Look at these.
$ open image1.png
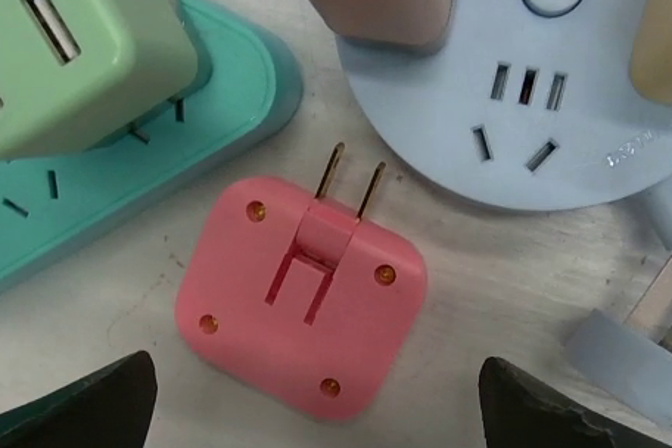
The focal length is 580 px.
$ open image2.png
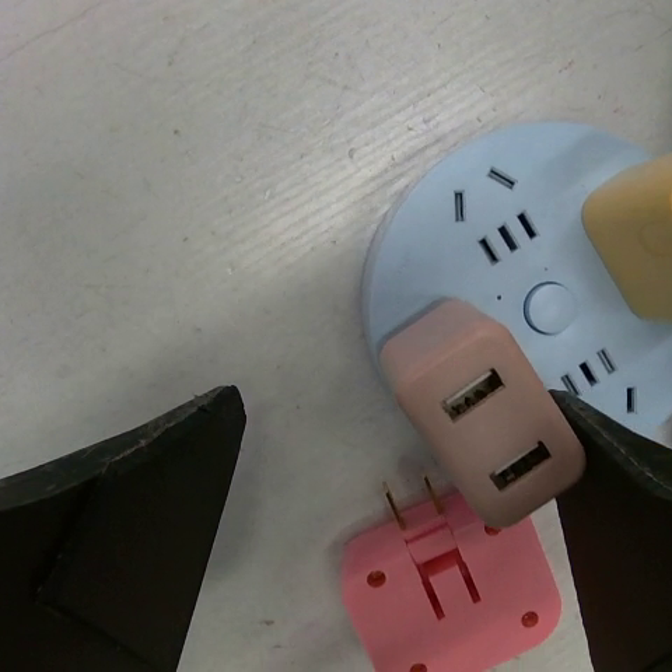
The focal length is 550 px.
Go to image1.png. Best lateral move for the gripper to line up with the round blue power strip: right.
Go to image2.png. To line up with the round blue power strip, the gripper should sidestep right.
